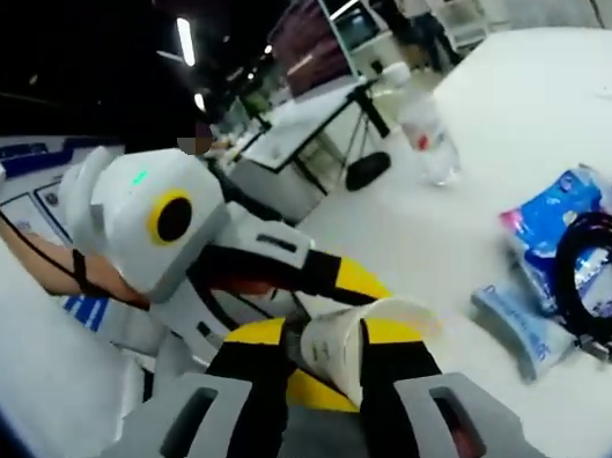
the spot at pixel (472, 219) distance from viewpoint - 0.24 m
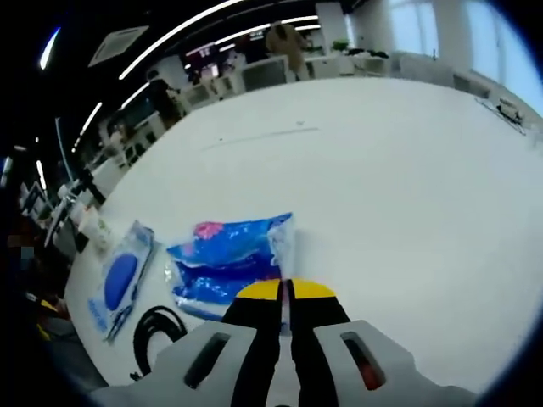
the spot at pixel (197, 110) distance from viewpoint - 0.91 m
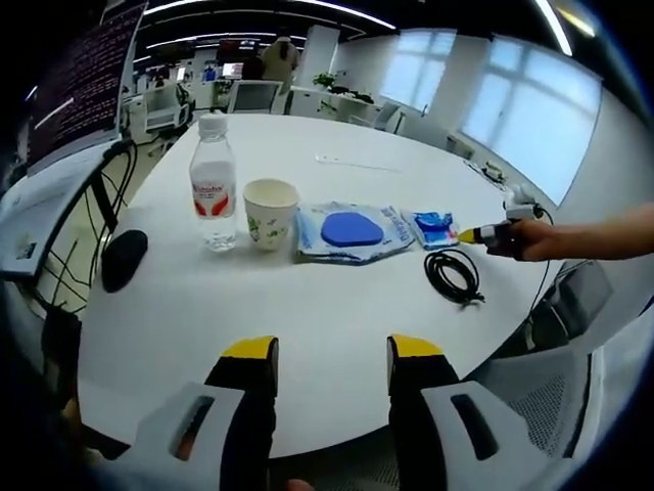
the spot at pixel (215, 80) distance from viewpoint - 3.07 m
